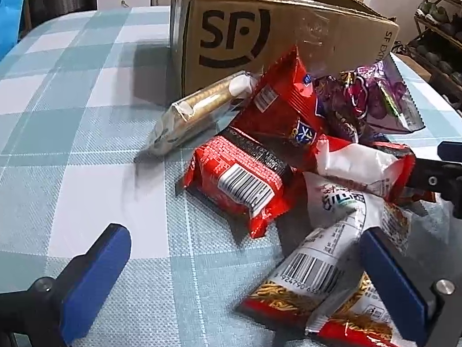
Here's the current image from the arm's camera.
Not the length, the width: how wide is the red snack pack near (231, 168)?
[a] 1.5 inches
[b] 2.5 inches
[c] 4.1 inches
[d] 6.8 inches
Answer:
b
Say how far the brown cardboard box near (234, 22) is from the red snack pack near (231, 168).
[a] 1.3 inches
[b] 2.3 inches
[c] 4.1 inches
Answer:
c
